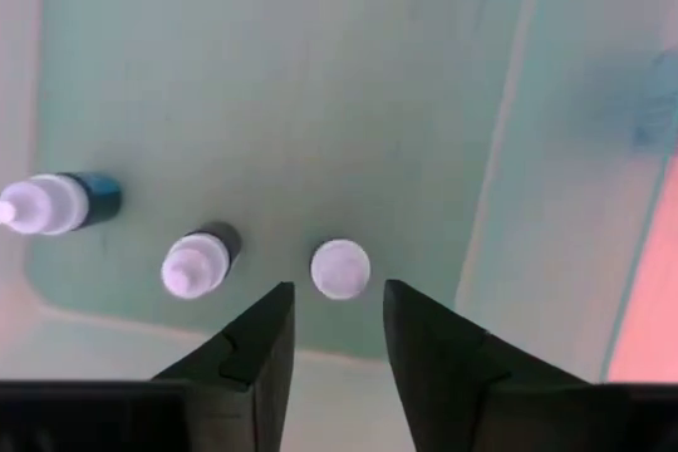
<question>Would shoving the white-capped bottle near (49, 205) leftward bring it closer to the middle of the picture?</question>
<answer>no</answer>
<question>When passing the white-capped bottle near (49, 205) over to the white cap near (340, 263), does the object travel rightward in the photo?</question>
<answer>yes</answer>
